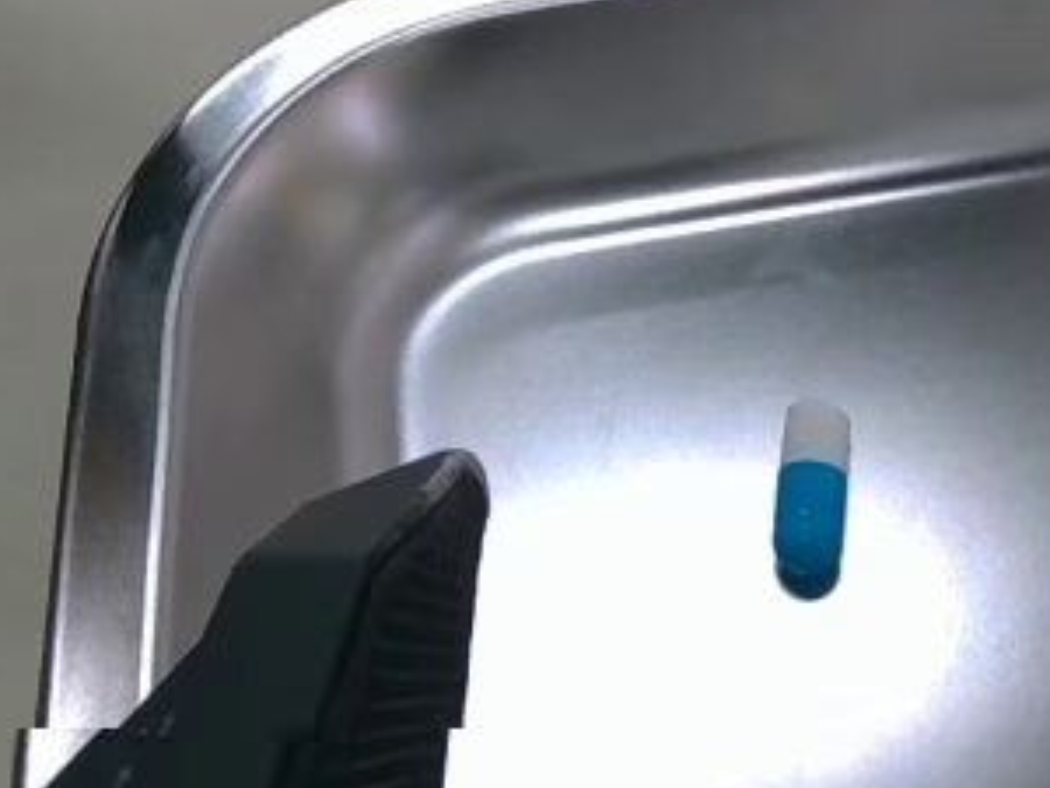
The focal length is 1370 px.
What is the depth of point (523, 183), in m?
0.170
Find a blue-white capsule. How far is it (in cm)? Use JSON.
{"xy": [820, 439], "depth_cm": 15.5}
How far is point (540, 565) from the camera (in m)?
0.152
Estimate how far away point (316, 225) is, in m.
0.158
